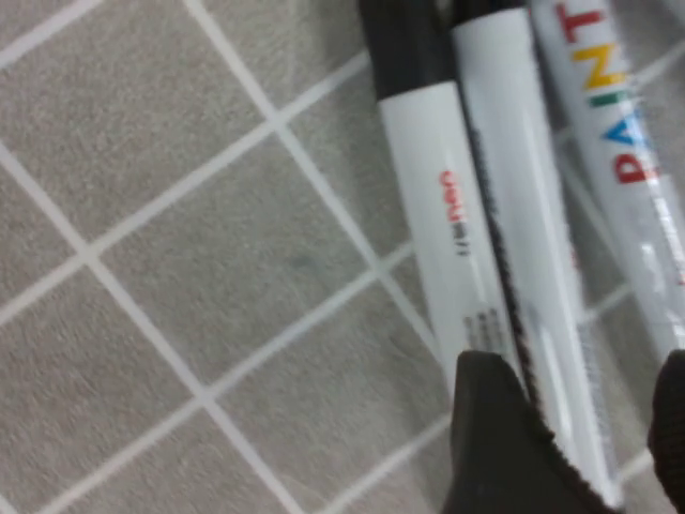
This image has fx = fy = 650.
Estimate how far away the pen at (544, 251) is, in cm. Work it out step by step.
Actual size ≈ 1.4 cm
Endpoints: (508, 259), (571, 246)
Apparent size = √((571 − 508)² + (259 − 246)²) = 64 px
Distance from the camera = focal length × actual size ÷ apparent size = 650 × 1.4 ÷ 64 = 14.2 cm
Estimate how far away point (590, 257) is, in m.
0.151
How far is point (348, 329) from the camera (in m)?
0.147
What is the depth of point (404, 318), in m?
0.148
